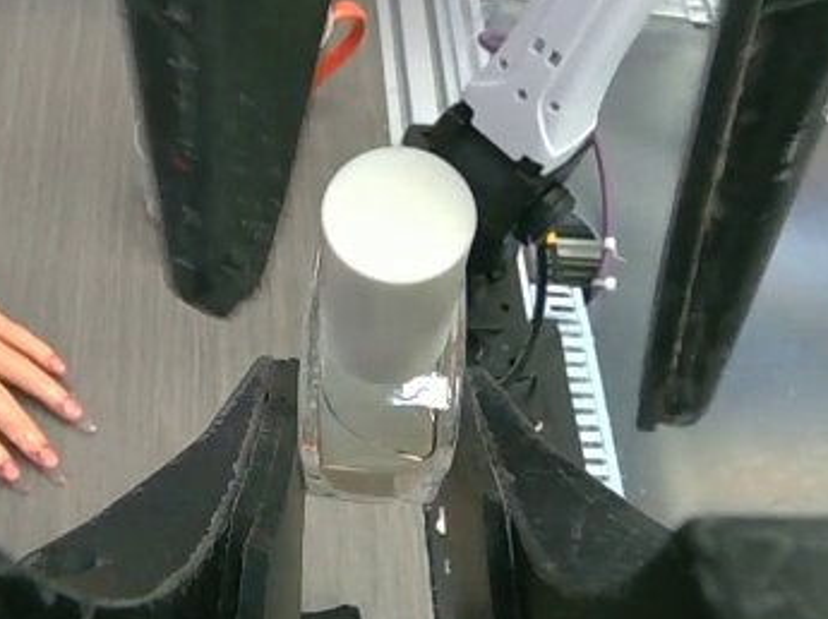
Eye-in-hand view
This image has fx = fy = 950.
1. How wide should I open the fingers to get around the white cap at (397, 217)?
Around 1.5 centimeters, I'd say.
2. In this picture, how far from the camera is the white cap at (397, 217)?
I'd say 9.4 centimeters.
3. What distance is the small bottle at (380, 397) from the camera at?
Its depth is about 11.3 centimeters.
